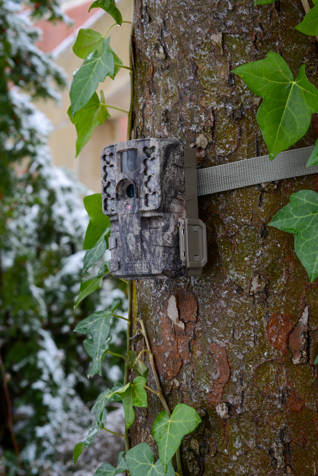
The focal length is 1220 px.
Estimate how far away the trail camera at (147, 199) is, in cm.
107.4
